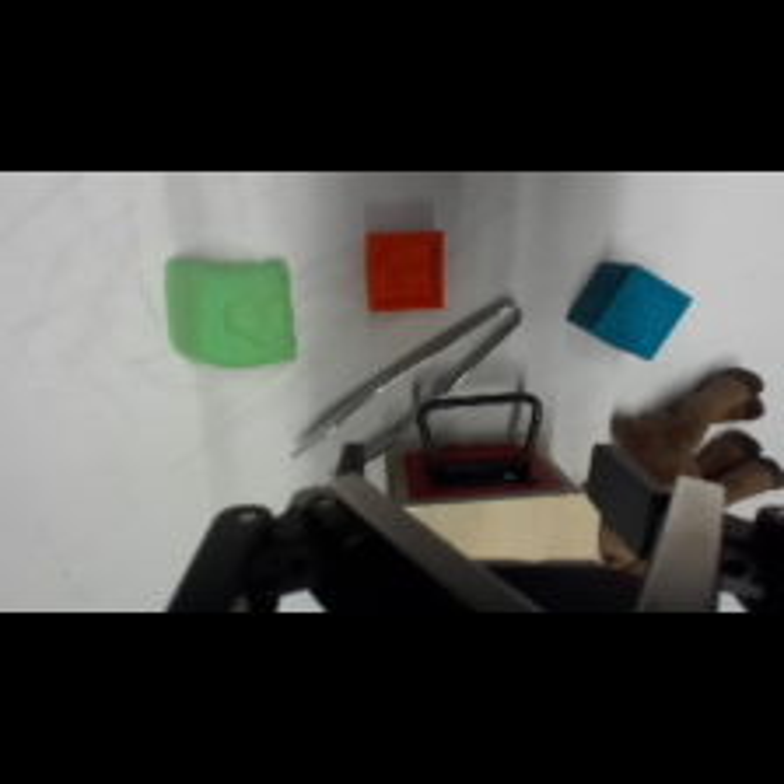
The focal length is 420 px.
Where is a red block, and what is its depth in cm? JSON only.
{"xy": [404, 271], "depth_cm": 30.9}
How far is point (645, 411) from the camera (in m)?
0.40
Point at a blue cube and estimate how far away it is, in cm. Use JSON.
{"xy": [628, 309], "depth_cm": 33.8}
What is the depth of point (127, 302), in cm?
35.2
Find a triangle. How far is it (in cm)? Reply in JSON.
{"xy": [229, 309], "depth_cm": 31.6}
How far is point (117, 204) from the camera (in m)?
0.33
